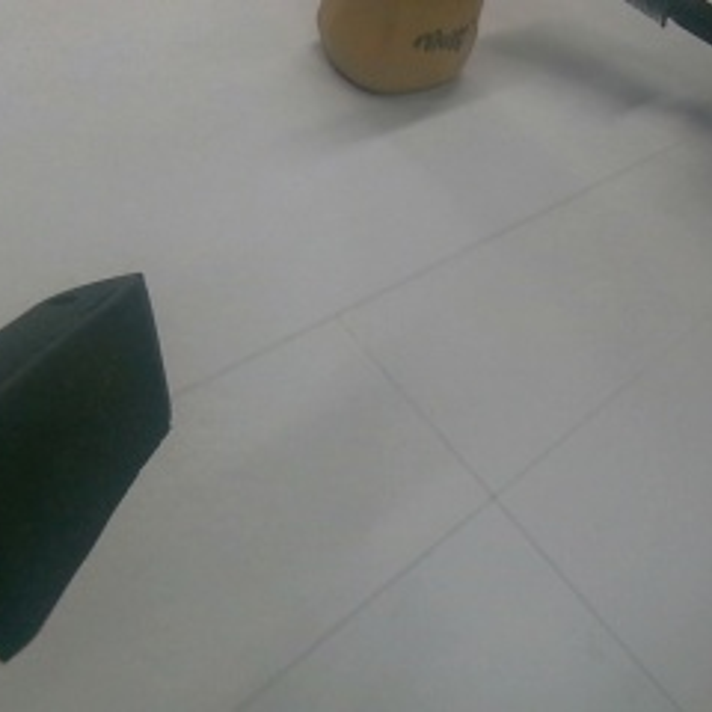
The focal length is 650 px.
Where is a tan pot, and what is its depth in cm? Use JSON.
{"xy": [396, 40], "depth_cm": 31.6}
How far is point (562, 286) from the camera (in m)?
0.298
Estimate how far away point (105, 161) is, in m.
0.266
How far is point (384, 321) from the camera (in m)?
0.258
